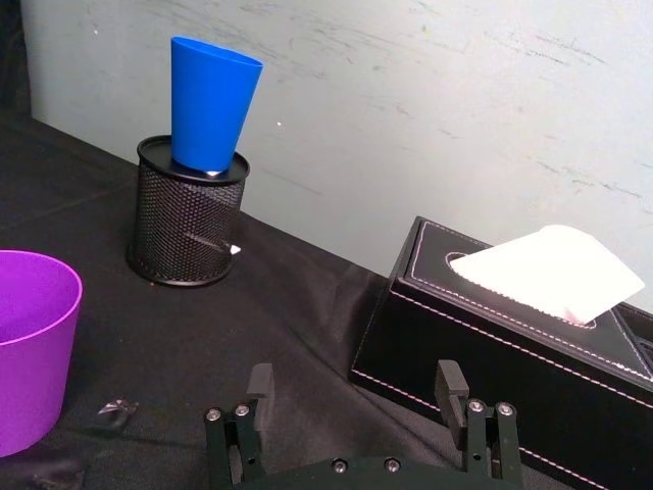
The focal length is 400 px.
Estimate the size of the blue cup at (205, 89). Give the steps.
Real size ~ 9.2 cm
Edge pixels: (183, 164), (218, 47)
Size in the image = sqrt((218 - 183)**2 + (164 - 47)**2) = 122 px
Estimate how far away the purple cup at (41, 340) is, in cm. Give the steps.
Real size ~ 9.0 cm
Edge pixels: (41, 254), (41, 438)
Size in the image = 438 - 254 = 184 px
Distance from the camera = focal length * real size / size in the image = 400 * 9.0 / 184 = 19.6 cm
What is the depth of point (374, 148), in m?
0.653
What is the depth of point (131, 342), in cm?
26.2
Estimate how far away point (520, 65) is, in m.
0.541
